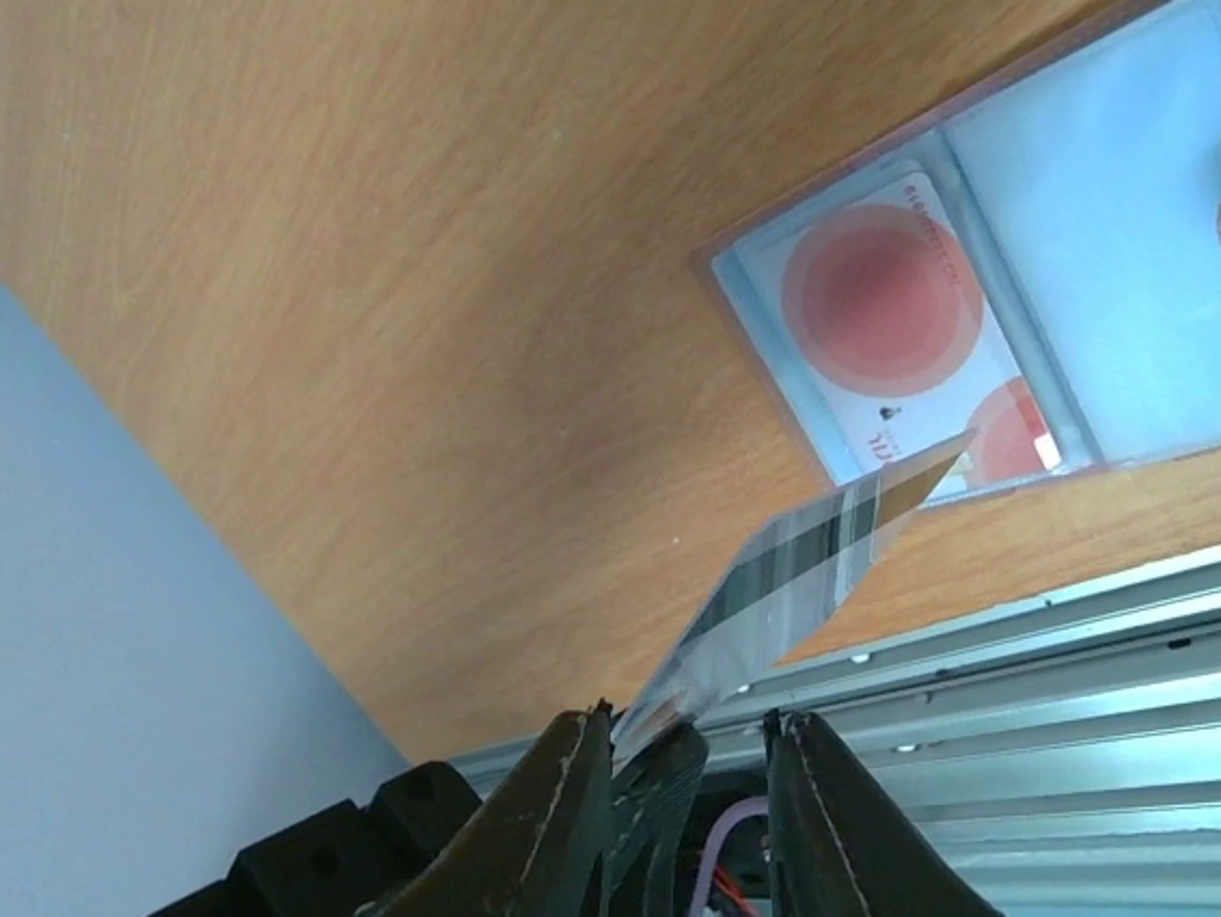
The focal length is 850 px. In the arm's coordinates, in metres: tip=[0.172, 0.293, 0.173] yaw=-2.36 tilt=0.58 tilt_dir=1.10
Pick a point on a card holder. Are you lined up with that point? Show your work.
Card holder: at (1038, 268)
Going straight down, the gripper lands at: (1035, 277)
Error right in the image ≈ 0.000 m
Error up in the image ≈ 0.003 m
Image right, in the arm's axes = (cos(yaw), sin(yaw)) = (cos(-2.36), sin(-2.36)) = (-0.710, -0.704)
Image up, in the arm's axes = (-sin(yaw), cos(yaw)) = (0.704, -0.710)
Move = error right · image right + error up · image up = 0.000 · (-0.710, -0.704) + 0.003 · (0.704, -0.710) = (0.002, -0.002) m
Goal = tip + move = (0.172, 0.293) + (0.002, -0.002) = (0.174, 0.291) m
Distance to move = √(0.002² + (-0.002)²) = 0.003 m
Lined up (within 0.02 m)? 0.003 < 0.02, so yes
